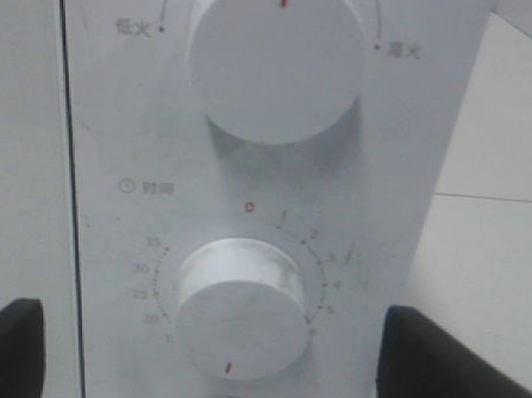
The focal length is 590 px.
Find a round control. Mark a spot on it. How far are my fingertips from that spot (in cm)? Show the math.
Where the fingertips would meet: at (218, 343), depth ≈ 12.0 cm
Round control: at (239, 317), depth ≈ 15.5 cm
Ahead = object depth − fingertip depth = 15.5 − 12.0 = 3.5 cm
Right of the fingertips ≈ 0.5 cm
Down from the fingertips ≈ 0.2 cm
Total distance = √(ahead² + right² + down²) = √(3.5² + 0.5² + 0.2²) = 3.5 cm
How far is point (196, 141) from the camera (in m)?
0.148
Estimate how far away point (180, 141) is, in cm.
14.8
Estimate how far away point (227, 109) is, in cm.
12.6
